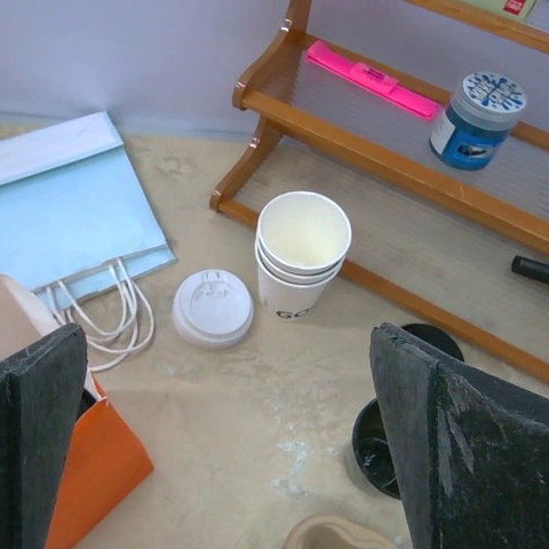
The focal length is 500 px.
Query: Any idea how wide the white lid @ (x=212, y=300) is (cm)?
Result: 8.7
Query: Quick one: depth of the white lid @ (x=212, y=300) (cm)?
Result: 55.1
